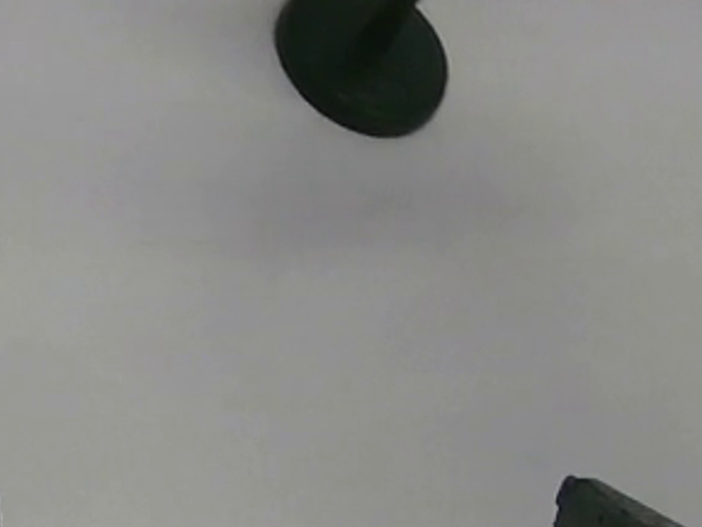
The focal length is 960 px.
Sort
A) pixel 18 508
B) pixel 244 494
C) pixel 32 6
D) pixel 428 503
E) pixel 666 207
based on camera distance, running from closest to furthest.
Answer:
pixel 18 508 → pixel 244 494 → pixel 428 503 → pixel 32 6 → pixel 666 207

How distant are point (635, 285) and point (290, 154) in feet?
0.789

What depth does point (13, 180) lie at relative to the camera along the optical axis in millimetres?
460

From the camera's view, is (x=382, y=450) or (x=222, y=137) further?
(x=222, y=137)

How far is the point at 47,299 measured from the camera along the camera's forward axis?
0.437 m

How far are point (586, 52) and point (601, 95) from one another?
3.7 cm

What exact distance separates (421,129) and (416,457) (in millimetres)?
214

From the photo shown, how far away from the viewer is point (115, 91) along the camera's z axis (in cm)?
51.3

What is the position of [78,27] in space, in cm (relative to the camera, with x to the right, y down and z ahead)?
(-14.7, -12.6, 52.2)

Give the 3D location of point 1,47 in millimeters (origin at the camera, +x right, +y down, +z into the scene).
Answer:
(-180, -110, 493)

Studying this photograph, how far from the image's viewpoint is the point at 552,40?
2.317 feet

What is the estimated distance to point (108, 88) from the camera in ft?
1.677

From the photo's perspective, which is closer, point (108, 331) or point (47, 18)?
point (108, 331)

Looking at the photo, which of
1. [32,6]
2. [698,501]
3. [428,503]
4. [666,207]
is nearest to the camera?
[428,503]

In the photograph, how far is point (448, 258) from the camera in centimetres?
56.3

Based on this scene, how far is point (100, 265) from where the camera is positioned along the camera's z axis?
1.505 ft

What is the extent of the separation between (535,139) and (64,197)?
320 millimetres

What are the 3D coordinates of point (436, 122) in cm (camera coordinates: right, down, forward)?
(5.1, -8.5, 61.1)

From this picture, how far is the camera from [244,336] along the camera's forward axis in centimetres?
47.6

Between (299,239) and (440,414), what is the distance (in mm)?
120

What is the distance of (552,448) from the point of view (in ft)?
1.741

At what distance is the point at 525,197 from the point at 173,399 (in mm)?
279
